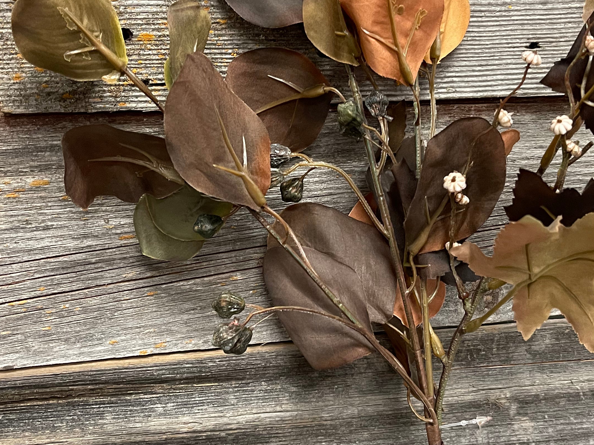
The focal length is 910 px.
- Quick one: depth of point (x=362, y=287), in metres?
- About 0.567 m
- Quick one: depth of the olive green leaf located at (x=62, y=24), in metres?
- About 0.500 m
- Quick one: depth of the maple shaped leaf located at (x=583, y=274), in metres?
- About 0.502 m
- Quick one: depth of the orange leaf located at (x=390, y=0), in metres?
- About 0.506 m
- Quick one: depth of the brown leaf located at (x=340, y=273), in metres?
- About 0.566 m
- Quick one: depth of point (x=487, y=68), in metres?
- About 0.639 m
